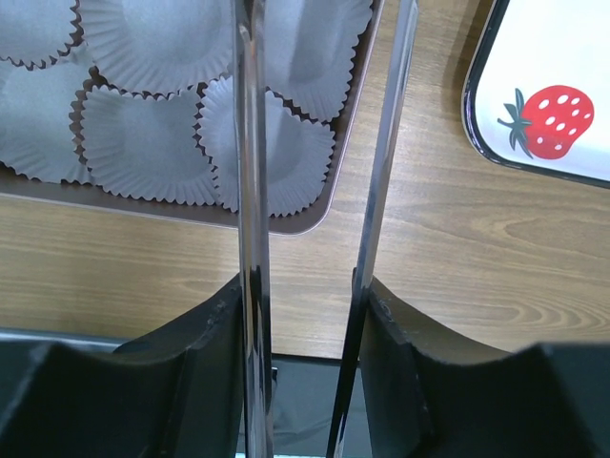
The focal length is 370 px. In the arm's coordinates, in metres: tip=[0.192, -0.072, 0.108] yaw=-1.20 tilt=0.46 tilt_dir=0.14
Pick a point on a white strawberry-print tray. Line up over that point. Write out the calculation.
White strawberry-print tray: at (537, 94)
Going straight down, the gripper lands at: (294, 228)
Error right in the image ≈ 0.155 m
Error up in the image ≈ 0.059 m
Image right, in the arm's axes = (cos(yaw), sin(yaw)) = (cos(-1.20), sin(-1.20)) = (0.362, -0.932)
Image up, in the arm's axes = (-sin(yaw), cos(yaw)) = (0.932, 0.362)
Move = error right × image right + error up × image up = 0.155 × (0.362, -0.932) + 0.059 × (0.932, 0.362) = (0.111, -0.123) m
Target = tip + move = (0.192, -0.072) + (0.111, -0.123) = (0.303, -0.195) m
Length of the move = √(0.111² + (-0.123)²) = 0.166 m
Lined up before the move (within 0.02 m)? 0.166 ≥ 0.02, so no
